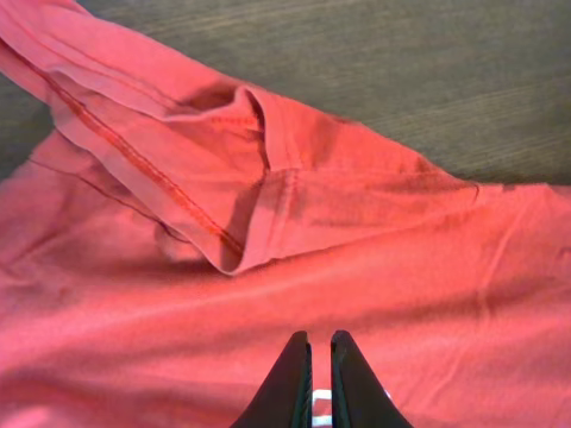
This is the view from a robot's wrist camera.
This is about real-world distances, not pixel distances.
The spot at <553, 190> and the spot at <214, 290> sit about 17.7cm from each other.
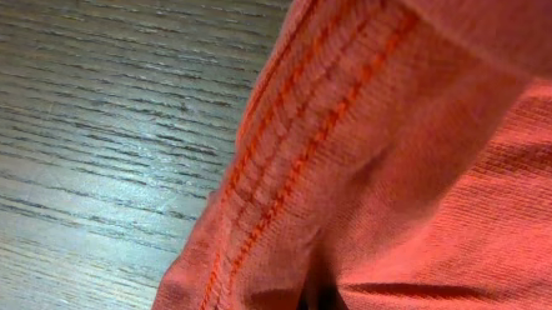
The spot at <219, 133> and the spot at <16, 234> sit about 7.7cm from each other.
